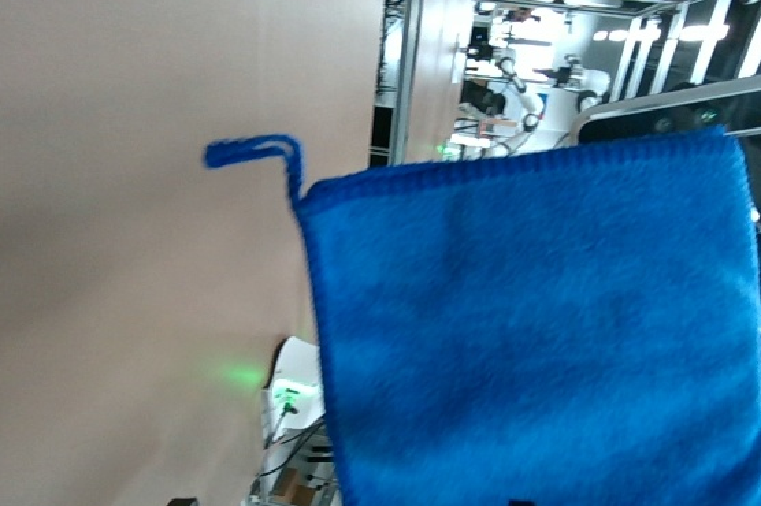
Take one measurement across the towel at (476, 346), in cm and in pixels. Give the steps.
Actual size ≈ 14.0 cm
Endpoints: (322, 363), (760, 315)
Apparent size = √((760 - 322)² + (363 - 315)²) = 441 px
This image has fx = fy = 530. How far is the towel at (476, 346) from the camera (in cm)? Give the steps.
Depth = focal length × actual size / apparent size = 530 × 14.0 / 441 = 16.8 cm
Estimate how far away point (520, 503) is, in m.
0.145
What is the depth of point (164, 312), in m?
0.644
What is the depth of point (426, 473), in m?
0.170
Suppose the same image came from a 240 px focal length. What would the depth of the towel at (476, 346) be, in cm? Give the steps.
Depth = focal length × actual size / apparent size = 240 × 14.0 / 441 = 7.6 cm
